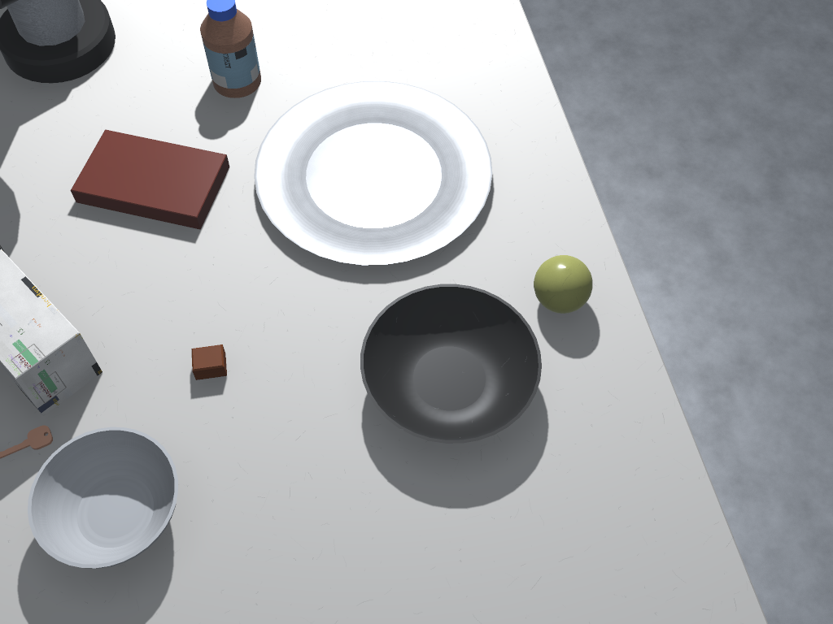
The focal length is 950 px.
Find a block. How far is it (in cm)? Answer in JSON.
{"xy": [209, 361], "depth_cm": 88.8}
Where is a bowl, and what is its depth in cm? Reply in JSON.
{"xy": [102, 497], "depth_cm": 83.5}
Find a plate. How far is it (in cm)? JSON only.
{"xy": [372, 173], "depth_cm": 102.8}
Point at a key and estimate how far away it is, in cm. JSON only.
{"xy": [32, 440], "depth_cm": 86.3}
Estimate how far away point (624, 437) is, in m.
0.873
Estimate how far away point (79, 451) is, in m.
0.829
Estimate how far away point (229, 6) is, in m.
1.004
